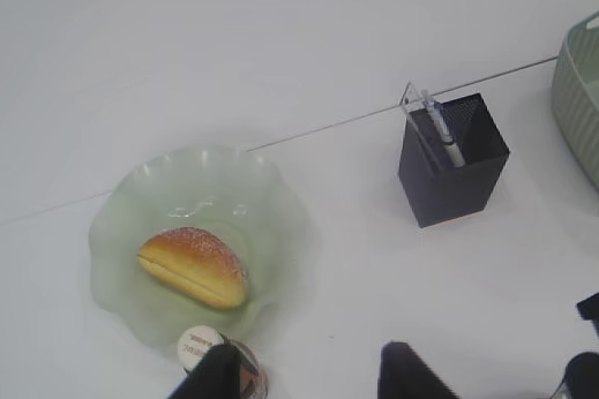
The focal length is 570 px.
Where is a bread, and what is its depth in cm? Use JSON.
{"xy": [185, 256], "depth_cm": 53.4}
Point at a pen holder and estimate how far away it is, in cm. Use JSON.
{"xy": [441, 190], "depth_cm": 52.9}
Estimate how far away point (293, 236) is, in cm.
57.7
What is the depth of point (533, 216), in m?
0.59
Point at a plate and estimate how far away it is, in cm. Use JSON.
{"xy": [223, 190], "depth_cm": 61.3}
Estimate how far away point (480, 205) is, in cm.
58.5
